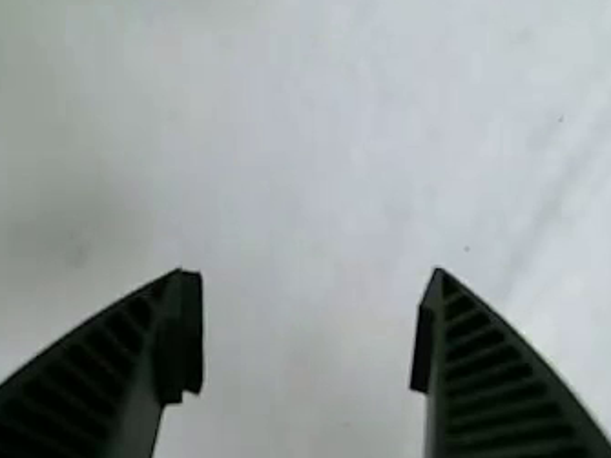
- nearest pick (pixel (123, 422), pixel (79, 267)): Pixel (123, 422).
- lens-to-pixel (79, 188) distance: 184 millimeters.
- nearest to cam (pixel (447, 329)|pixel (108, 143)): Pixel (447, 329).
- pixel (157, 90) z distance from camera: 177 millimeters.
- pixel (166, 197) depth (from camera): 185 millimeters.
